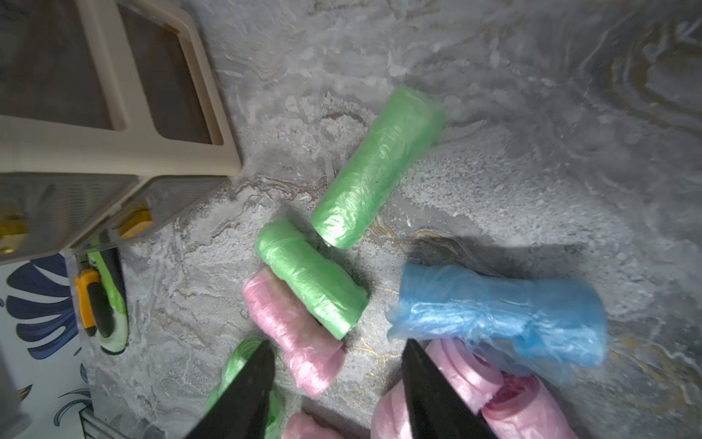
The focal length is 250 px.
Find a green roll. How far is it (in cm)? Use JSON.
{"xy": [308, 288], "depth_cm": 18.7}
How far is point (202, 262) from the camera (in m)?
0.286
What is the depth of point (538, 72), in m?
0.139
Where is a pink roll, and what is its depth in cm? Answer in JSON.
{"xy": [292, 334], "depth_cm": 20.0}
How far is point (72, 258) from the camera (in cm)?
44.5
